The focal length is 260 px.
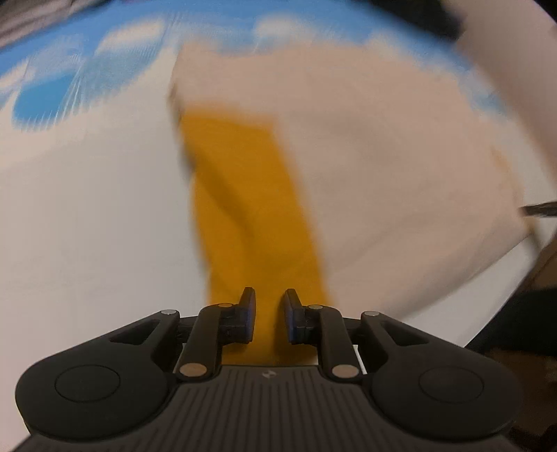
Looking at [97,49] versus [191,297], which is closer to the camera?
[191,297]

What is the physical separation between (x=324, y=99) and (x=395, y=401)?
319 millimetres

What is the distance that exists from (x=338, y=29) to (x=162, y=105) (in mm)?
486

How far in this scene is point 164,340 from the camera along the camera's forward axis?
0.077 m

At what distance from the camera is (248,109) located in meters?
0.259

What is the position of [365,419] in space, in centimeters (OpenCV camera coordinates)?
(2.0, 4.0, 4.2)

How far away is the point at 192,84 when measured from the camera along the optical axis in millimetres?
272

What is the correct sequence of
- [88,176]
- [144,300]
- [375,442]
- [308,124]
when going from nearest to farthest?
[375,442]
[144,300]
[88,176]
[308,124]

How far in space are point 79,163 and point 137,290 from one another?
153 millimetres

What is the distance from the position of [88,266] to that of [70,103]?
24.6cm

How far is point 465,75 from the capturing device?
0.588m

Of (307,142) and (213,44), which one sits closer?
(307,142)

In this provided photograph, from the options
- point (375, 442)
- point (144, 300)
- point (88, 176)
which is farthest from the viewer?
point (88, 176)

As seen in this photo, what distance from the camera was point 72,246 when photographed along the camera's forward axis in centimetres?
17.4

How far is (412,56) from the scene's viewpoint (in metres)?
0.495

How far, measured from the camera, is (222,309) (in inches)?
4.08

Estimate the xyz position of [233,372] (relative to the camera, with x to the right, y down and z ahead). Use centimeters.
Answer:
(-1.0, 3.7, 6.0)

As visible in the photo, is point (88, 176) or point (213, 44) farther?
point (213, 44)

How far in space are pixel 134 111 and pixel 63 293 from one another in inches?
8.24

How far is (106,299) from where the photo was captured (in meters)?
0.166

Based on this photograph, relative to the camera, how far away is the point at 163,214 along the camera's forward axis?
0.664 ft

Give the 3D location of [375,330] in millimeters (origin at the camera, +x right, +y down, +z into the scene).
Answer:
(37, 35, 82)

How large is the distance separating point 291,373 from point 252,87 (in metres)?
0.305
